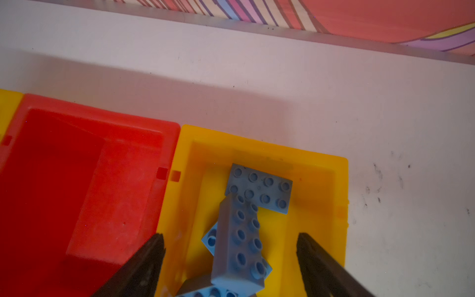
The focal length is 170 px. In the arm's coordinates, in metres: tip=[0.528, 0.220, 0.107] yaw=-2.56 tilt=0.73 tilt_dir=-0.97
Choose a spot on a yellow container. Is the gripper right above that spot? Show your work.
Yellow container: at (305, 168)
Where the gripper would land: (227, 232)
Gap right in the image ≈ 0.059 m
Gap up in the image ≈ 0.042 m
Image right, in the arm's axes = (cos(yaw), sin(yaw)) = (cos(-2.56), sin(-2.56)) = (-0.836, -0.549)
Image up, in the arm's axes = (-sin(yaw), cos(yaw)) = (0.549, -0.836)
Move = gap right × image right + gap up × image up = 0.059 × (-0.836, -0.549) + 0.042 × (0.549, -0.836) = (-0.026, -0.068) m
Goal = tip + move = (0.528, 0.220) + (-0.026, -0.068) = (0.502, 0.152) m
Length of the move = √((-0.026)² + (-0.068)²) = 0.073 m
Lined up (within 0.02 m)? 0.073 ≥ 0.02, so no
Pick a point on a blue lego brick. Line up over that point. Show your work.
Blue lego brick: at (264, 189)
Where the gripper would land: (227, 232)
Gap right in the image ≈ 0.035 m
Gap up in the image ≈ 0.028 m
Image right, in the arm's axes = (cos(yaw), sin(yaw)) = (cos(-2.56), sin(-2.56)) = (-0.836, -0.549)
Image up, in the arm's axes = (-sin(yaw), cos(yaw)) = (0.549, -0.836)
Move = gap right × image right + gap up × image up = 0.035 × (-0.836, -0.549) + 0.028 × (0.549, -0.836) = (-0.014, -0.043) m
Goal = tip + move = (0.528, 0.220) + (-0.014, -0.043) = (0.514, 0.177) m
Length of the move = √((-0.014)² + (-0.043)²) = 0.045 m
Already lined up (within 0.02 m)? 0.045 ≥ 0.02, so no
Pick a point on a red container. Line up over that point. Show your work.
Red container: at (86, 160)
Where the gripper would land: (227, 232)
Gap right in the image ≈ -0.146 m
Gap up in the image ≈ 0.056 m
Image right, in the arm's axes = (cos(yaw), sin(yaw)) = (cos(-2.56), sin(-2.56)) = (-0.836, -0.549)
Image up, in the arm's axes = (-sin(yaw), cos(yaw)) = (0.549, -0.836)
Move = gap right × image right + gap up × image up = -0.146 × (-0.836, -0.549) + 0.056 × (0.549, -0.836) = (0.153, 0.033) m
Goal = tip + move = (0.528, 0.220) + (0.153, 0.033) = (0.681, 0.253) m
Length of the move = √(0.153² + 0.033²) = 0.157 m
Already lined up (within 0.02 m)? 0.157 ≥ 0.02, so no
